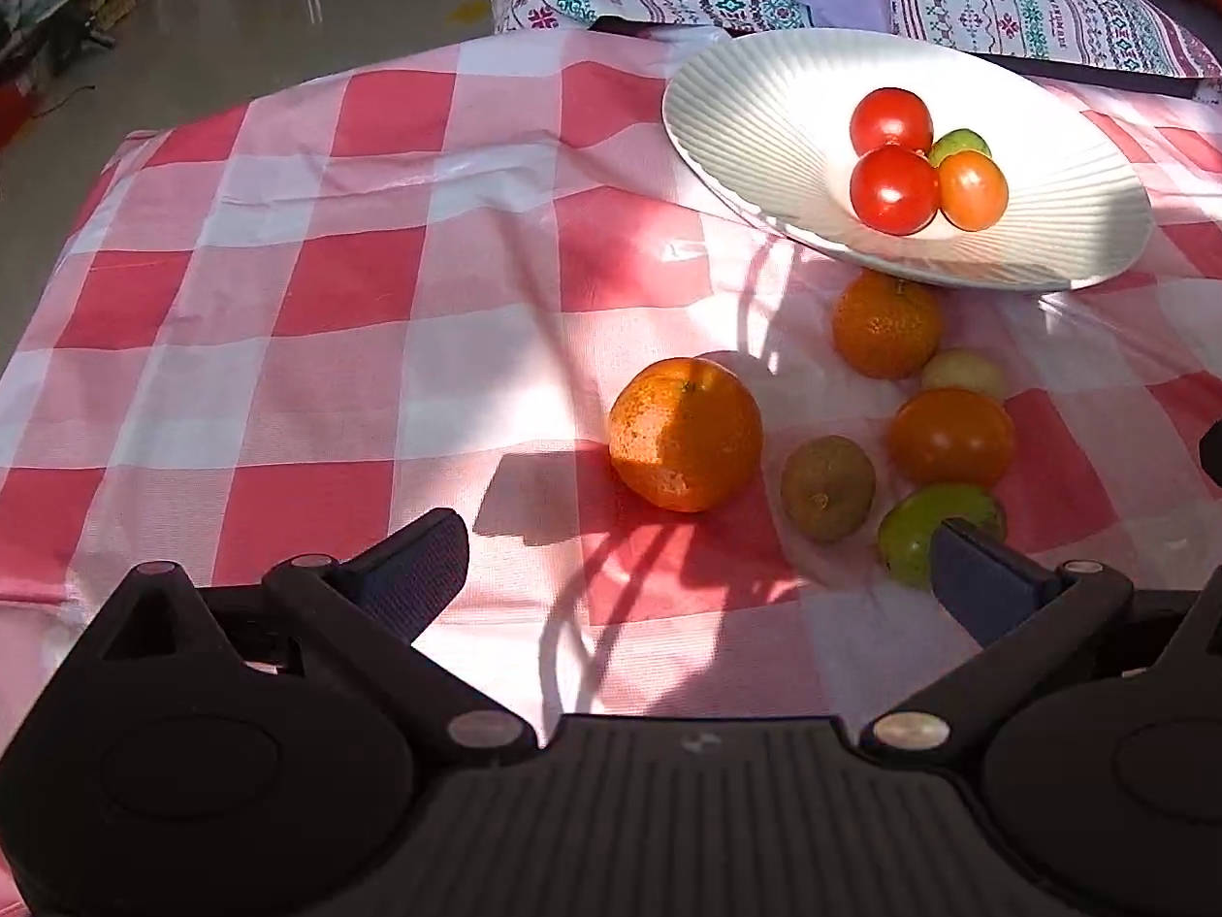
Query: Of the two sideways gaps around the brown fruit near x=827, y=489, is the gap to the left border the larger one?
Result: yes
Query: Is the orange tomato near x=951, y=440 closer to the image's right edge than to its left edge?
Result: yes
Query: Turning the picture 90 degrees anticlockwise into portrait, which half would hold the orange tomato near x=951, y=440, the bottom or top?
Result: top
